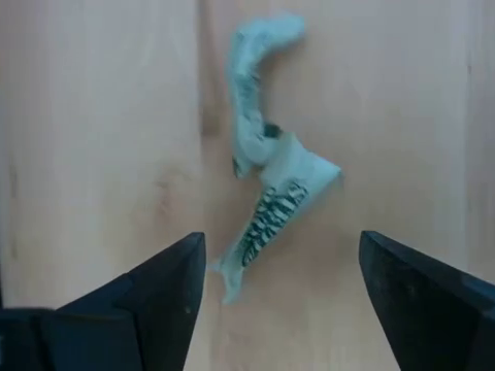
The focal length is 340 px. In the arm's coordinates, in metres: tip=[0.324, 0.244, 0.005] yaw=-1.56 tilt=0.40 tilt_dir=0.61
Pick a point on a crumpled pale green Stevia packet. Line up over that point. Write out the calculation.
Crumpled pale green Stevia packet: pixel (268, 186)
Where the gripper would land: (289, 242)
Error right in the picture ~ -0.006 m
Error up in the picture ~ 0.020 m
Picture right, in the arm's axes = (cos(yaw), sin(yaw)) = (cos(-1.56), sin(-1.56)) = (0.011, -1.000)
Picture up, in the arm's axes = (-sin(yaw), cos(yaw)) = (1.000, 0.011)
Move = error right * picture right + error up * picture up = -0.006 * (0.011, -1.000) + 0.020 * (1.000, 0.011) = (0.020, 0.006) m
Goal = tip + move = (0.324, 0.244) + (0.020, 0.006) = (0.344, 0.250) m
Distance to move = sqrt(0.020**2 + 0.006**2) = 0.021 m
Already lined up (within 0.02 m)? 0.021 >= 0.02, so no
